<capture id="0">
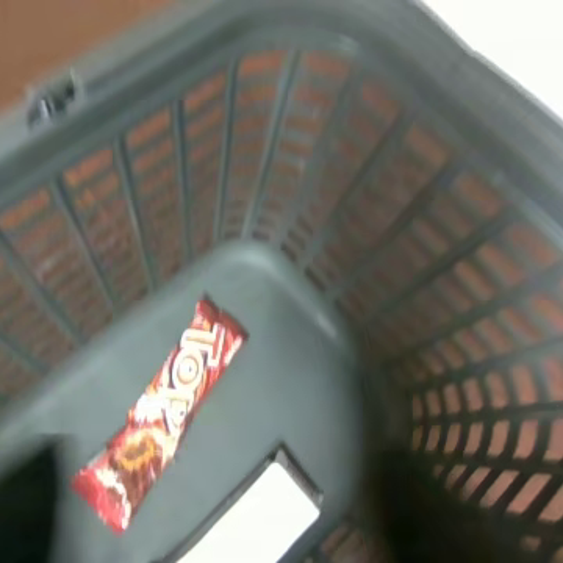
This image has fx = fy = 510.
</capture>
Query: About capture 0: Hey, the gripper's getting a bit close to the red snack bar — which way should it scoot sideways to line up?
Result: left
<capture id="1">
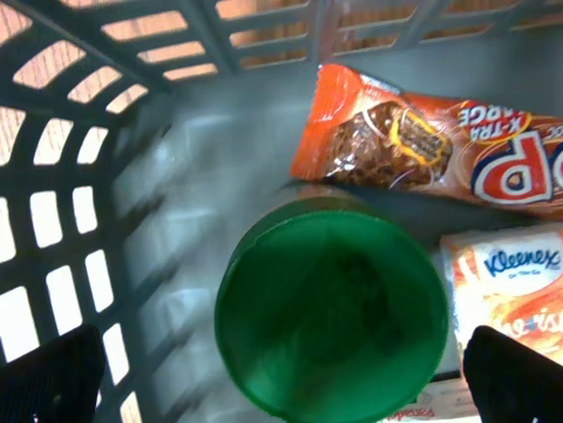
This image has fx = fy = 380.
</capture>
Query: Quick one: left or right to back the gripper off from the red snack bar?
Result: left
